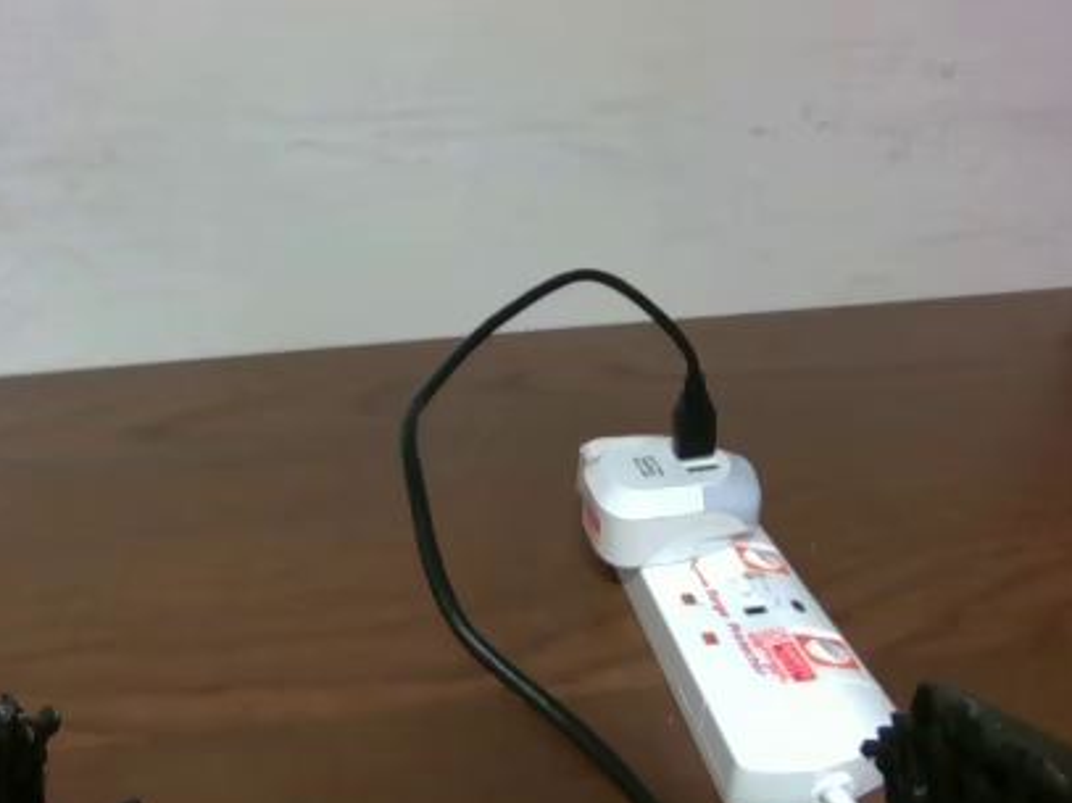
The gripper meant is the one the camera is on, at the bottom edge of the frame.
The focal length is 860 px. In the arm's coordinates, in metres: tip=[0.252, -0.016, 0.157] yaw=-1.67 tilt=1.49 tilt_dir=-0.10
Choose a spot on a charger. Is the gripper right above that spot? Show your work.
Charger: at (641, 488)
Going straight down, the gripper lands: below the image
Offset right in the image ≈ 0.072 m
Offset up in the image ≈ 0.231 m
Image right, in the arm's axes = (cos(yaw), sin(yaw)) = (cos(-1.67), sin(-1.67)) = (-0.099, -0.995)
Image up, in the arm's axes = (-sin(yaw), cos(yaw)) = (0.995, -0.099)
Move = offset right · image right + offset up · image up = 0.072 · (-0.099, -0.995) + 0.231 · (0.995, -0.099) = (0.223, -0.095) m
Goal = tip + move = (0.252, -0.016) + (0.223, -0.095) = (0.475, -0.111) m
Distance to move = √(0.223² + (-0.095)²) = 0.242 m
Lined up (within 0.02 m)? 0.242 ≥ 0.02, so no
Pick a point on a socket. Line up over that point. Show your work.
Socket: at (757, 651)
Going straight down, the gripper lands: below the image
Offset right in the image ≈ 0.104 m
Offset up in the image ≈ 0.171 m
Image right, in the arm's axes = (cos(yaw), sin(yaw)) = (cos(-1.67), sin(-1.67)) = (-0.099, -0.995)
Image up, in the arm's axes = (-sin(yaw), cos(yaw)) = (0.995, -0.099)
Move = offset right · image right + offset up · image up = 0.104 · (-0.099, -0.995) + 0.171 · (0.995, -0.099) = (0.160, -0.120) m
Goal = tip + move = (0.252, -0.016) + (0.160, -0.120) = (0.412, -0.136) m
Distance to move = √(0.160² + (-0.120)²) = 0.200 m
Lined up already (within 0.02 m)? 0.200 ≥ 0.02, so no
